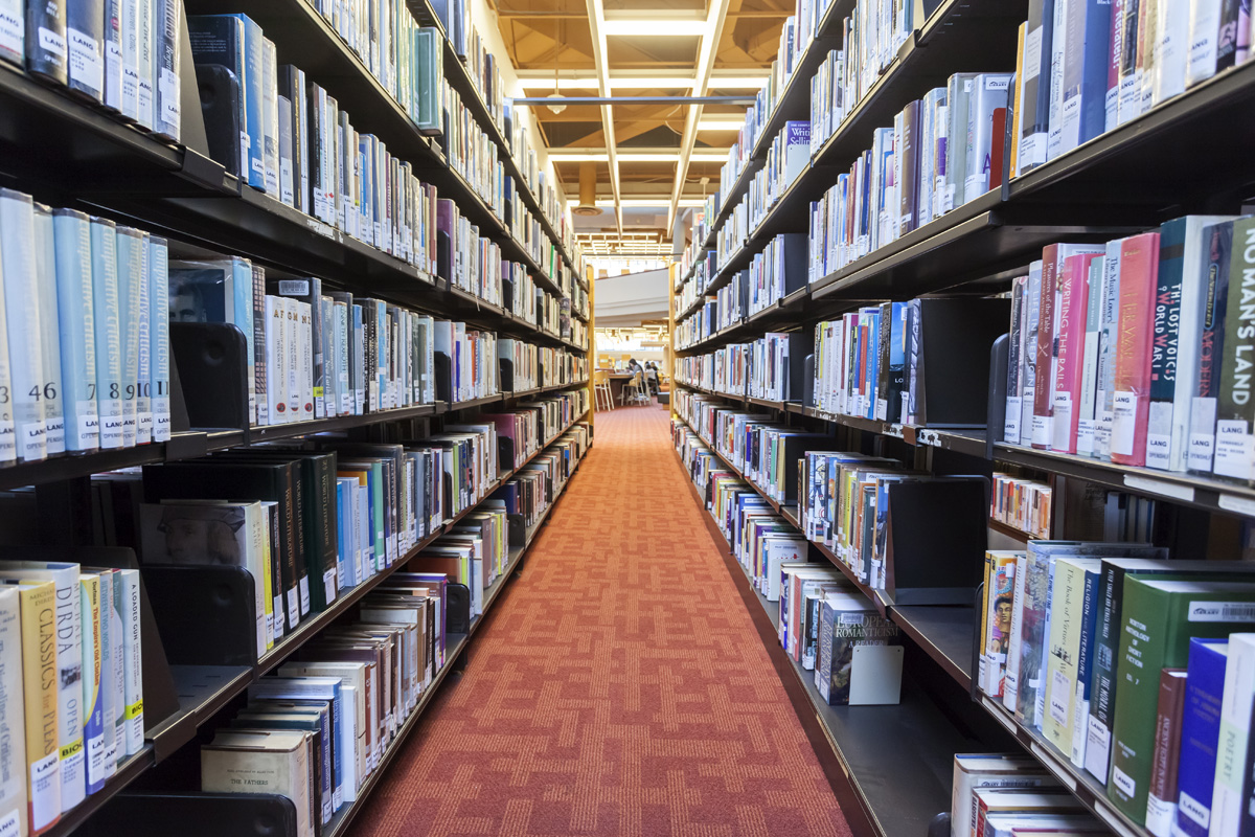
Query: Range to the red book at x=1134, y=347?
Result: I'd estimate 75.3 cm.
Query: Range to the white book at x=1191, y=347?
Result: I'd estimate 69.3 cm.
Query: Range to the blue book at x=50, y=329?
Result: I'd estimate 72.6 cm.
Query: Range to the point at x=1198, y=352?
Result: I'd estimate 68.9 cm.
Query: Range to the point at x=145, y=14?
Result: I'd estimate 83.0 cm.
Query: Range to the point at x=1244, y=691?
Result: I'd estimate 62.5 cm.
